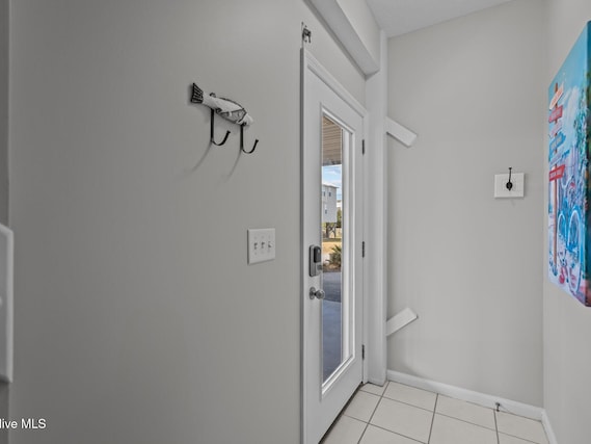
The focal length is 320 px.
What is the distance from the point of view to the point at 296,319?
1468 mm

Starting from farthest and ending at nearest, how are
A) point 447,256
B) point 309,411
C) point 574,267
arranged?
point 447,256 → point 309,411 → point 574,267

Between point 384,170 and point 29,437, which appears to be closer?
point 29,437

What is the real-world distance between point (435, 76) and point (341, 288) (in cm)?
164

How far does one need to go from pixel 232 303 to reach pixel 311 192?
72 cm

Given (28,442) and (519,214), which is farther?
(519,214)

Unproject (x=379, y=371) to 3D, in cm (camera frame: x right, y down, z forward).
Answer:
(61, 109, 239)

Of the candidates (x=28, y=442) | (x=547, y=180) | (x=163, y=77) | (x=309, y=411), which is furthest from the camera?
(x=547, y=180)

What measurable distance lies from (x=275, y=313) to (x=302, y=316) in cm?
23

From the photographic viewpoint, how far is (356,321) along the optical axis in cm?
219

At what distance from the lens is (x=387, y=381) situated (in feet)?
8.10

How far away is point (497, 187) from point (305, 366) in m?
1.64

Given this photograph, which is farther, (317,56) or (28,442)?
(317,56)

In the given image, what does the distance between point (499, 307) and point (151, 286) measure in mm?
2183

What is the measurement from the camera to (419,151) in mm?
2376

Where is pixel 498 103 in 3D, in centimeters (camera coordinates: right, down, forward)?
(130, -76, 213)

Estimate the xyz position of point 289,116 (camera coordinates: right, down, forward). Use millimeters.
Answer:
(-29, -449, 1387)

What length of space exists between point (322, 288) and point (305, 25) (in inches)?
51.0

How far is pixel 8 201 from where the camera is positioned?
0.52m

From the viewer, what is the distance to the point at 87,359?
0.66m

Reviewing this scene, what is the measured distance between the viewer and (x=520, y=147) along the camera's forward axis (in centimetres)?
207

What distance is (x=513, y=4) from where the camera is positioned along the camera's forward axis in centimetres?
209

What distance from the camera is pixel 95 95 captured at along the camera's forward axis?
2.17ft
